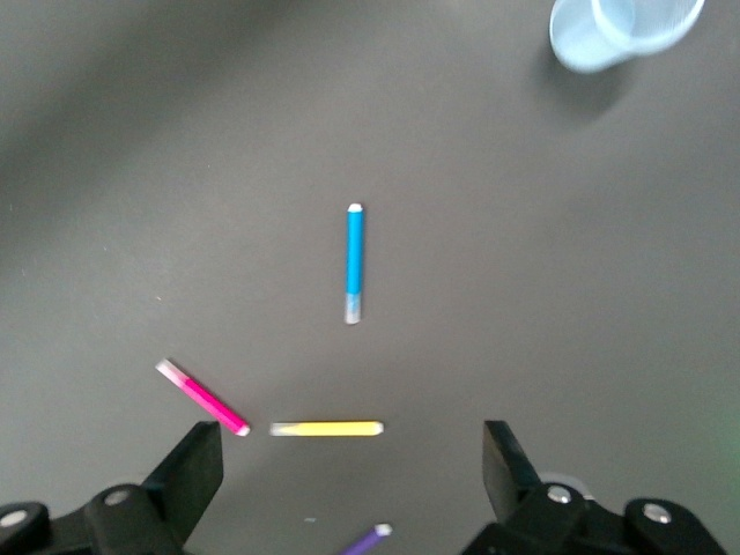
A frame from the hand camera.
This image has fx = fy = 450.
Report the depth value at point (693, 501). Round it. Point (693, 501) sits about 0.55 m away.
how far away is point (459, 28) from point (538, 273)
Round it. approx 0.27 m
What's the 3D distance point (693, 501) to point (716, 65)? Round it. Roughly 0.50 m in a straight line.
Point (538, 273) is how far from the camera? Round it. About 0.50 m.
